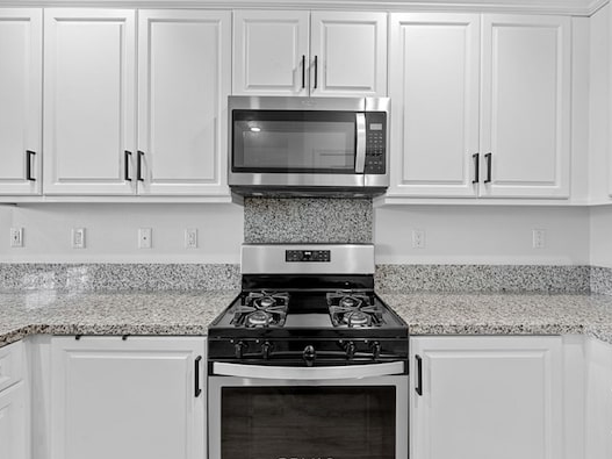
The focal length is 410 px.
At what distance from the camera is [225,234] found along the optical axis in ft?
7.49

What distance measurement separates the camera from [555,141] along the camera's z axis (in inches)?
77.2

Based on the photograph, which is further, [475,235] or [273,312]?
[475,235]

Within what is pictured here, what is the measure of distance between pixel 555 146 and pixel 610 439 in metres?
1.27

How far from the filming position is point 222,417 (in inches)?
60.3

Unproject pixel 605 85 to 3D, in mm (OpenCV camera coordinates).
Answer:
(1407, -677, 1896)

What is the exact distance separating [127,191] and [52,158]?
0.38 m

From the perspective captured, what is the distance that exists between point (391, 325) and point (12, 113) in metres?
1.98

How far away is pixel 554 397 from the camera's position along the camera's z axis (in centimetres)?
157

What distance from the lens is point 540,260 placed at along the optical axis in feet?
7.51

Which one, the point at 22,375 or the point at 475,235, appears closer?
the point at 22,375

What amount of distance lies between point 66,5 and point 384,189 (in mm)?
1741

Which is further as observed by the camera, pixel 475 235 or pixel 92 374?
pixel 475 235

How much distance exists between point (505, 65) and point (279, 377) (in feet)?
5.77

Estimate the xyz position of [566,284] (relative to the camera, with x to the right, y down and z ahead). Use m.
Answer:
(1.45, 0.30, 2.26)

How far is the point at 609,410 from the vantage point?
4.84ft

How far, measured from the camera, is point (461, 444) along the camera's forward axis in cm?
156

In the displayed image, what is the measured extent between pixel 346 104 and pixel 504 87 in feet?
2.55

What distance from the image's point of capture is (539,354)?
61.8 inches

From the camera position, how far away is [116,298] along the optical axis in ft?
6.64

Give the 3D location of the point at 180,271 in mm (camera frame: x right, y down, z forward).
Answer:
(-698, 232, 2262)
